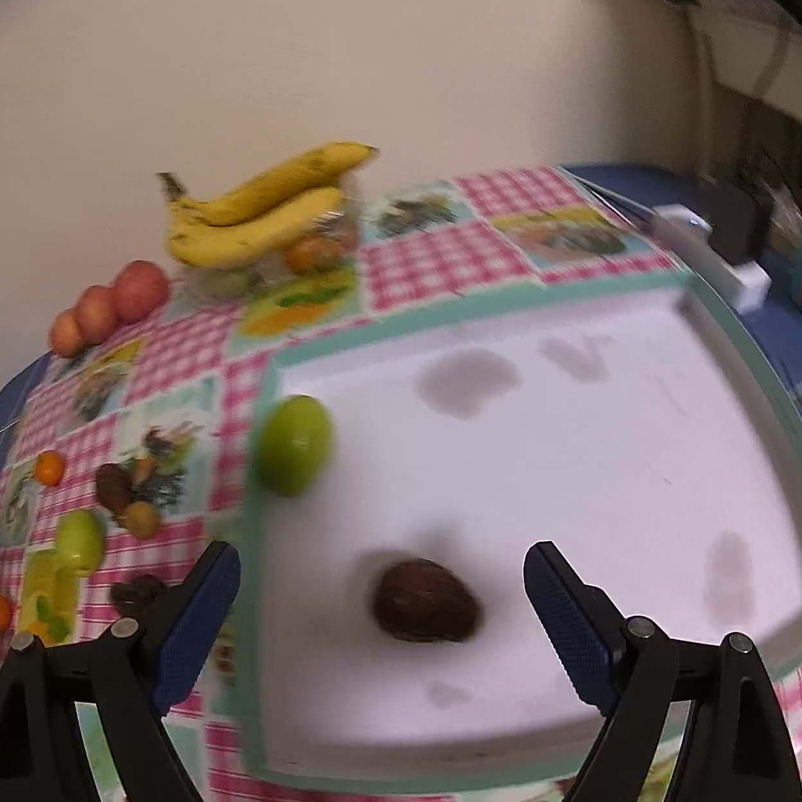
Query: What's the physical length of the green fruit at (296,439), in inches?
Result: 2.0 in
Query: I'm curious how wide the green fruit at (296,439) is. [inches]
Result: 1.4 in
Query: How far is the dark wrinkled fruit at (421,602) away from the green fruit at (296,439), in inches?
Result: 3.8 in
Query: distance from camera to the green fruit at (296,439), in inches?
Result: 7.4 in
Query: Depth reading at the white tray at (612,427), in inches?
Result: 7.0 in
